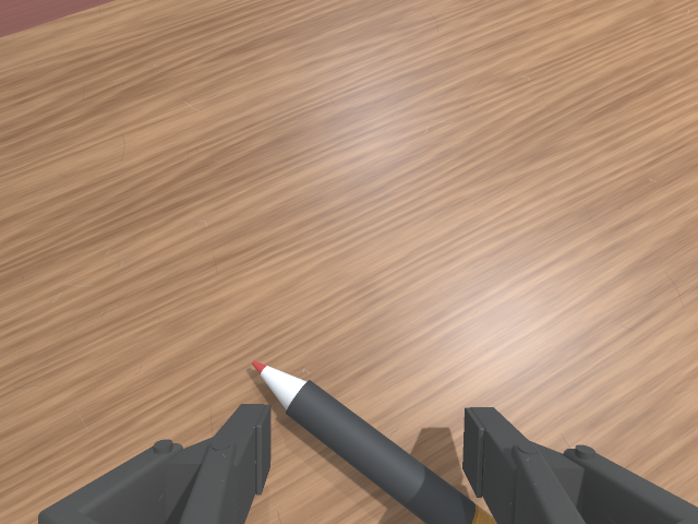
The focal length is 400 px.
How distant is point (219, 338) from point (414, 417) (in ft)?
0.288

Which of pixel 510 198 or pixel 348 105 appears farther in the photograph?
pixel 348 105

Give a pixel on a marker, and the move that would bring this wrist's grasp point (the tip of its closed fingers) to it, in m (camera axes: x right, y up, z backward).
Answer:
(372, 452), offset (0.002, -0.007, -0.003)

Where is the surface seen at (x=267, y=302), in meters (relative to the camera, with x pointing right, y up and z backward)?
(-0.036, -0.018, -0.177)

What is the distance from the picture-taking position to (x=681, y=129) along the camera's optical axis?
215 mm

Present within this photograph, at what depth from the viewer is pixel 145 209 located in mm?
195

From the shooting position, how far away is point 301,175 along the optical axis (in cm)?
20.3

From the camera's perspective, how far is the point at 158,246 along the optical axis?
0.614 ft

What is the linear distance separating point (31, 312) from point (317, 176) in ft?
0.470

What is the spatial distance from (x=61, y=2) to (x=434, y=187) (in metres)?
0.466

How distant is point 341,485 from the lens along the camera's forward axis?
15.0 cm

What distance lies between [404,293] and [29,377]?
0.529 feet

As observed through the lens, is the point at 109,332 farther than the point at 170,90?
No

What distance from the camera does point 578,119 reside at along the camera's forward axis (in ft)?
0.712

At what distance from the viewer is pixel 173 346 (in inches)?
6.66

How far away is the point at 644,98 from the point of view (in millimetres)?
223

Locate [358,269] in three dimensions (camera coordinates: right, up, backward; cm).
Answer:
(0.4, -0.3, -18.3)

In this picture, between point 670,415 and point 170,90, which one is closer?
point 670,415
